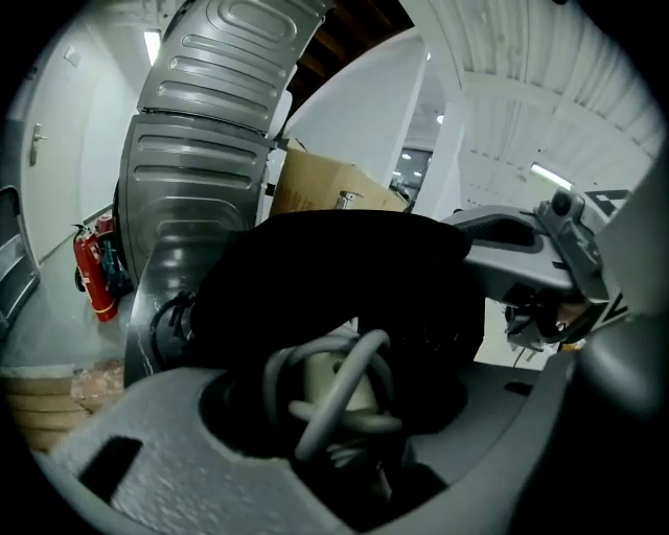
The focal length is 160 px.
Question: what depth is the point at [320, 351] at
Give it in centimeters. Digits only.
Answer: 7.5

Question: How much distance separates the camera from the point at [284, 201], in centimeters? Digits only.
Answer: 77.2

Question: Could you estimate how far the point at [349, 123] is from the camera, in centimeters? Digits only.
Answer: 111.6

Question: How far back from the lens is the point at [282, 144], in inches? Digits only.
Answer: 40.6

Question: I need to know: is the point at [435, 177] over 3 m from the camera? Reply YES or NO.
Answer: NO

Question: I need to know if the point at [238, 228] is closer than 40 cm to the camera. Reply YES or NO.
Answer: NO

